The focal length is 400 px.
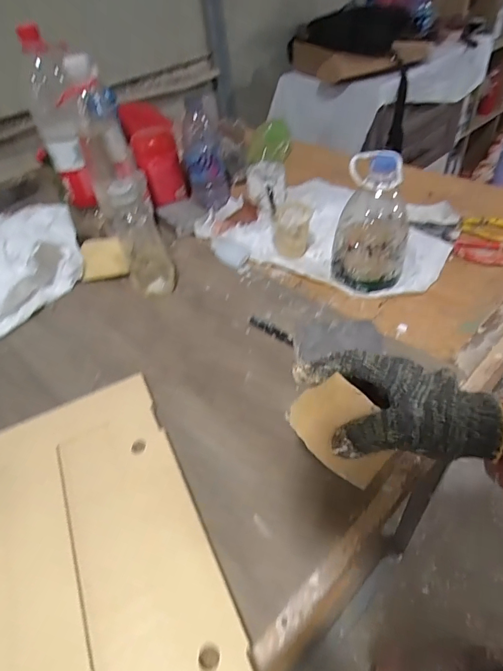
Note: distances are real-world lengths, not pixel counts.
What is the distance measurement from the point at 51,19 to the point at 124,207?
3.951ft

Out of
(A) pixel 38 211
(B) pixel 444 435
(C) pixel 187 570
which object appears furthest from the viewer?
(A) pixel 38 211

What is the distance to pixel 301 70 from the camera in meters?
1.397

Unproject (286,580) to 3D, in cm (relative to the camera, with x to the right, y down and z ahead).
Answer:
(2.9, 20.0, 32.7)

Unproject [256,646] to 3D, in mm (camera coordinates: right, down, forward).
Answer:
(4, 231, 298)

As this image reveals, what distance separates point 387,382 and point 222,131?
2.702 ft

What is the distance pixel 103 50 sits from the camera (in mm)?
1323

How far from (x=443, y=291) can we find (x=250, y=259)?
11.29 inches

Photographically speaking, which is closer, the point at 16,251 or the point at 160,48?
the point at 16,251

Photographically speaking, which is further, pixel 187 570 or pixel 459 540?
pixel 459 540

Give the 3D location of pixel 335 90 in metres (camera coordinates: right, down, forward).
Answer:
(0.259, -0.752, 1.233)

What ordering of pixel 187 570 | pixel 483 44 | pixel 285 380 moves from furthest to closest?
pixel 483 44 > pixel 285 380 > pixel 187 570

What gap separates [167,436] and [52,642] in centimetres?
18.0

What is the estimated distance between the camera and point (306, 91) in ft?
4.279

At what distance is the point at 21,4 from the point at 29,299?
117.5 centimetres

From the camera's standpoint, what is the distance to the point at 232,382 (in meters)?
0.475

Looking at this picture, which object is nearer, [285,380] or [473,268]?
[285,380]

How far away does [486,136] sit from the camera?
2.188 metres

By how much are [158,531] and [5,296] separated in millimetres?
432

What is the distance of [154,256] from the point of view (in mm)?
581

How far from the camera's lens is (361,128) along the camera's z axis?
1276 mm

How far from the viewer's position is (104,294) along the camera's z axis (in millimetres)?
613

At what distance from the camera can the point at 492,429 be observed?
289mm
